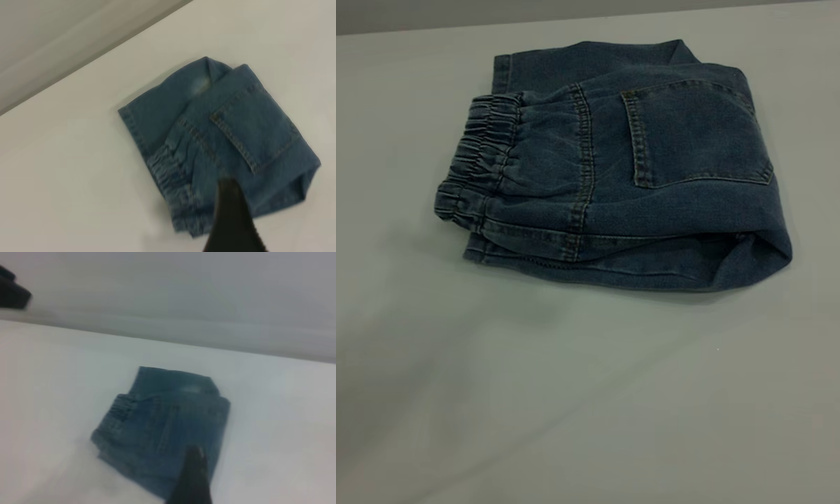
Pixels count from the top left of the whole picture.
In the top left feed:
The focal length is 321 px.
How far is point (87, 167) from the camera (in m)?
0.560
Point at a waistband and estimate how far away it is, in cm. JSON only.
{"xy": [173, 178], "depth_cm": 49.4}
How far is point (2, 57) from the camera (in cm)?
55.7
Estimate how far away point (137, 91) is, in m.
0.595
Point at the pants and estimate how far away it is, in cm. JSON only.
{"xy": [225, 136], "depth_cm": 52.2}
